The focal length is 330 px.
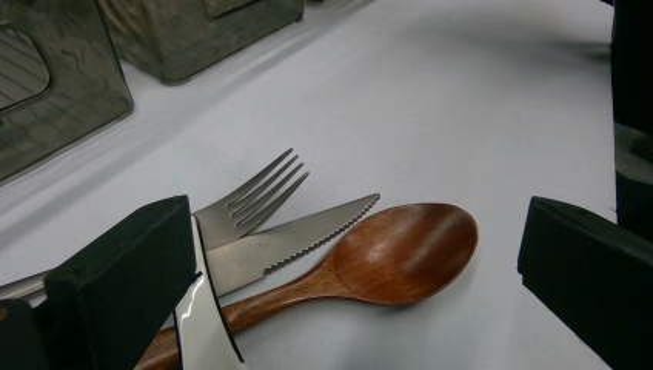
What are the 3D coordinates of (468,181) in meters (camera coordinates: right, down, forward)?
(0.082, -0.002, 0.189)

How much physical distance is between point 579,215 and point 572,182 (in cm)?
15.5

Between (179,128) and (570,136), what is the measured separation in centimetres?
25.9

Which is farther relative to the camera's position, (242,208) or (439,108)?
(439,108)

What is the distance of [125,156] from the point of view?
0.17m

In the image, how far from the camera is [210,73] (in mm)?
225

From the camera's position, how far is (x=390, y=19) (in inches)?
12.69

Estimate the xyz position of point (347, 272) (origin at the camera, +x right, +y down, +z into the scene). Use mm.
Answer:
(9, 34, 131)

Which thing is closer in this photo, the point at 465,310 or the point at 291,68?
the point at 465,310

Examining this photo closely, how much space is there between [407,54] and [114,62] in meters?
0.21

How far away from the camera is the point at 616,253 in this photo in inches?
2.49

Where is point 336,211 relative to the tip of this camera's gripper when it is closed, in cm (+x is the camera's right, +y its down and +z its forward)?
(-0.5, 0.7, 4.9)

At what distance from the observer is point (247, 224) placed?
0.493 feet

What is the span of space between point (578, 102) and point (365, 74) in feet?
0.57

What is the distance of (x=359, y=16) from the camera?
0.32 meters

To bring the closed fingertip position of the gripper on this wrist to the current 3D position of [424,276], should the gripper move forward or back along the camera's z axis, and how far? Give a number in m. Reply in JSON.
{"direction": "forward", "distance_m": 0.021}

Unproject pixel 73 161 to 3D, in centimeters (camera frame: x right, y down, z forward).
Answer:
(-12.3, -1.1, 16.2)

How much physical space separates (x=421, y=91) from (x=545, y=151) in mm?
92

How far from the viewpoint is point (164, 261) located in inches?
2.72

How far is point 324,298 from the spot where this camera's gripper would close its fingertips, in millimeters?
39

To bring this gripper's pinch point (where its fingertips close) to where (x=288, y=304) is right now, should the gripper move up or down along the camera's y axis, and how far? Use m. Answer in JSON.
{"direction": "down", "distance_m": 0.036}

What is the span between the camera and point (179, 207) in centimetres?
7.4

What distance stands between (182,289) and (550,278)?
0.280 feet

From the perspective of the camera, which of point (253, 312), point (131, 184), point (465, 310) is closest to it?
point (253, 312)

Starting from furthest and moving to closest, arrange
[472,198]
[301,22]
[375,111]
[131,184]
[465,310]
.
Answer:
[301,22] > [375,111] > [472,198] > [131,184] > [465,310]

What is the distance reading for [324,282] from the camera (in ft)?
0.41

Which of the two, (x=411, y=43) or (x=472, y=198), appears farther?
(x=411, y=43)
